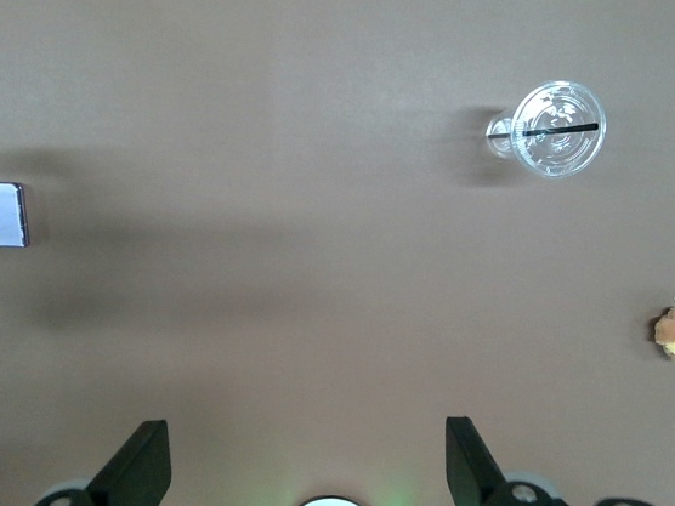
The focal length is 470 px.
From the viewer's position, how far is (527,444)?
0.711 m

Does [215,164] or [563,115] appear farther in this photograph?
[215,164]

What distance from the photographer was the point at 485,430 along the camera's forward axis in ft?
2.313

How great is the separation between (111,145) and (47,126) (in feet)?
0.275

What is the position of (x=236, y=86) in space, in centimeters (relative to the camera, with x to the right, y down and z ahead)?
(-13.0, -21.3, 60.1)

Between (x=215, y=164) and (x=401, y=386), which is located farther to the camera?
(x=401, y=386)

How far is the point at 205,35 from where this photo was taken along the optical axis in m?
0.588

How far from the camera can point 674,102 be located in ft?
1.989

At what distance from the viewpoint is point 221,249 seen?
64.5 centimetres

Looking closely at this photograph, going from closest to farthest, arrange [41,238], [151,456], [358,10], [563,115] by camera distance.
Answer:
[151,456] < [563,115] < [358,10] < [41,238]

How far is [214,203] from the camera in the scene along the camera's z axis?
0.632 meters

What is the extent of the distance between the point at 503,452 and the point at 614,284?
30.0 centimetres

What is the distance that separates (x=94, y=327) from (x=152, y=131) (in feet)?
0.953

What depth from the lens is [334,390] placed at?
27.15 inches

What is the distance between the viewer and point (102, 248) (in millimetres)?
644

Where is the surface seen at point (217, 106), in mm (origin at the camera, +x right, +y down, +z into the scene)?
(-154, -189, 606)

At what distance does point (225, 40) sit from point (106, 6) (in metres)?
0.151

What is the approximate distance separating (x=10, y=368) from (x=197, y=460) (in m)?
0.305

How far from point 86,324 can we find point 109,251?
0.378 ft

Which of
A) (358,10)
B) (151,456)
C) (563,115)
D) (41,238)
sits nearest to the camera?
(151,456)

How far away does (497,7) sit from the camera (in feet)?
1.911

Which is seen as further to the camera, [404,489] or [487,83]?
[404,489]

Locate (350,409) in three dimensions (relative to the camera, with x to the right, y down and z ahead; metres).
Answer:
(0.019, 0.233, 0.696)
